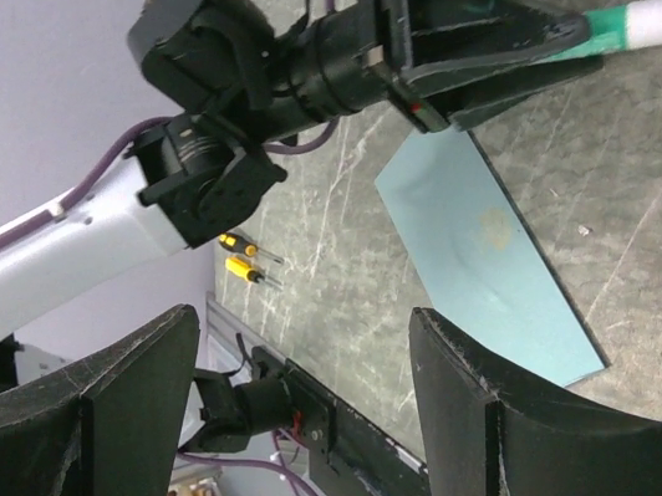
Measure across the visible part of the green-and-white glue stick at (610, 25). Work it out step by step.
Physical size ≈ 1.8 cm
Opposite edges: (607, 9), (616, 51)
Apparent size = √((616 − 607)² + (51 − 9)²) = 43 px
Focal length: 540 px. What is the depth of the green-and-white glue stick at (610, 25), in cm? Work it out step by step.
Depth = focal length × physical size / apparent size = 540 × 1.8 / 43 = 22.6 cm
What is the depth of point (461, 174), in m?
0.394
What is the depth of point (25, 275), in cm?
32.6
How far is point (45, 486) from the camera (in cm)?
6.6
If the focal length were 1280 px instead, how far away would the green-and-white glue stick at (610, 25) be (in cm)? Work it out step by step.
Depth = focal length × physical size / apparent size = 1280 × 1.8 / 43 = 53.6 cm
